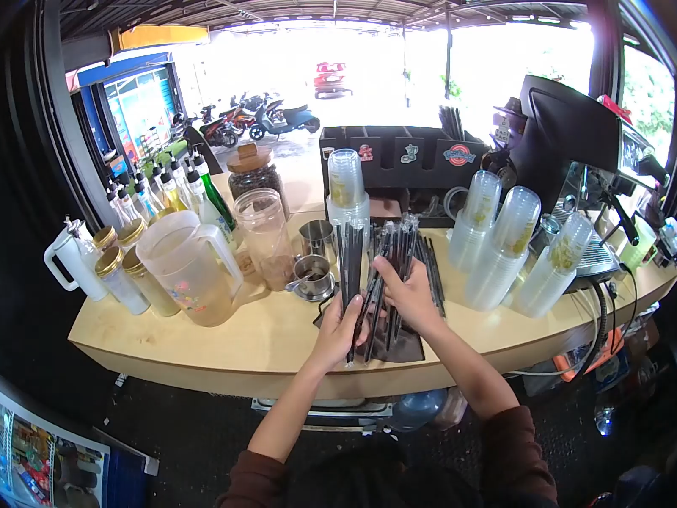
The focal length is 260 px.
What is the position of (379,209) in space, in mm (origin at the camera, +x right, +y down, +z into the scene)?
(109, -120, 687)

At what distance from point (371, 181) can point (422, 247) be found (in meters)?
0.20

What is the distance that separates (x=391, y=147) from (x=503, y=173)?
29.6 cm

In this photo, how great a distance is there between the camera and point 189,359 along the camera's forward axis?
1.414 ft

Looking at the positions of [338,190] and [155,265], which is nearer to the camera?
[155,265]

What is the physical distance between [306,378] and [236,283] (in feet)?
0.78

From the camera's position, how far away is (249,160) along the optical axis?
595 millimetres

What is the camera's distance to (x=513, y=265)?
399 mm

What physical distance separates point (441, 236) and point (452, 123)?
0.30 meters

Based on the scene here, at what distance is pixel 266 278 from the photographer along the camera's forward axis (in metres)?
0.53

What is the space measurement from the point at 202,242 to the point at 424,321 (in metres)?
0.36

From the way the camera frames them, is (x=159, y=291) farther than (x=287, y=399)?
Yes

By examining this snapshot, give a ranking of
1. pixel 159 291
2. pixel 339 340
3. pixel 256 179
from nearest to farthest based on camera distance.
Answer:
pixel 339 340
pixel 159 291
pixel 256 179

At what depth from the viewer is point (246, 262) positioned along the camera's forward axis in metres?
0.62

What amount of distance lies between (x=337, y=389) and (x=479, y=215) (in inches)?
18.08

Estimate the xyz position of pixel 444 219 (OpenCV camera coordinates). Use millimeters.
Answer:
(284, -94, 656)

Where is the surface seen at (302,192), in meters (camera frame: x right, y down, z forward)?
(-0.118, -0.205, 0.851)

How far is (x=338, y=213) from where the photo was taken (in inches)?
21.74

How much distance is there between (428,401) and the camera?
2.897 ft

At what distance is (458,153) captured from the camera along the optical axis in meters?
0.56

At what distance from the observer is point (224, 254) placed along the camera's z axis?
403mm

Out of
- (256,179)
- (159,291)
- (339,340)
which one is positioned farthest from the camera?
(256,179)

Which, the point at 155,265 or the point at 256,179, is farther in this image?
the point at 256,179
